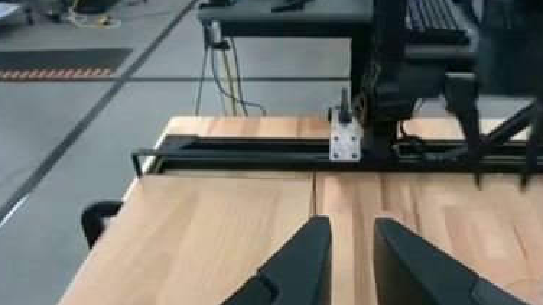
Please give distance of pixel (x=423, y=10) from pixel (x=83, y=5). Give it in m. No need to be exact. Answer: roughly 3.7 m
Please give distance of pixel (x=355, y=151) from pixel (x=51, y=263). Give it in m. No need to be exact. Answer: roughly 1.4 m
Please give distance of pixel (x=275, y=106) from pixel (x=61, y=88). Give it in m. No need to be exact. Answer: roughly 1.4 m
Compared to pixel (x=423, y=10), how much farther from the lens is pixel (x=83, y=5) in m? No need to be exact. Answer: roughly 3.0 m
